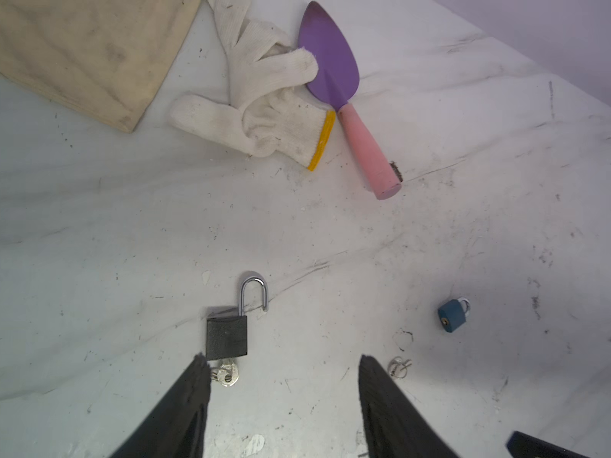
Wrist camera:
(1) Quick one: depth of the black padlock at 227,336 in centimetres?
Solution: Around 19.8 centimetres.
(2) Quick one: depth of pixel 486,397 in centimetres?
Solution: Around 29.9 centimetres.
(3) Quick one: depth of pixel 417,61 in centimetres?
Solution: Around 35.2 centimetres.
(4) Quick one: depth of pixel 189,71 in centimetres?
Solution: Around 23.3 centimetres.
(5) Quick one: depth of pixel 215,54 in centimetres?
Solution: Around 24.5 centimetres.
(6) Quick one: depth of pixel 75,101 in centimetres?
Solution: Around 18.8 centimetres.
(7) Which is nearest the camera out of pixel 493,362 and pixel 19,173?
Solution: Pixel 19,173.
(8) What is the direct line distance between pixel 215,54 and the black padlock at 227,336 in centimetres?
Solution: Around 24.5 centimetres.
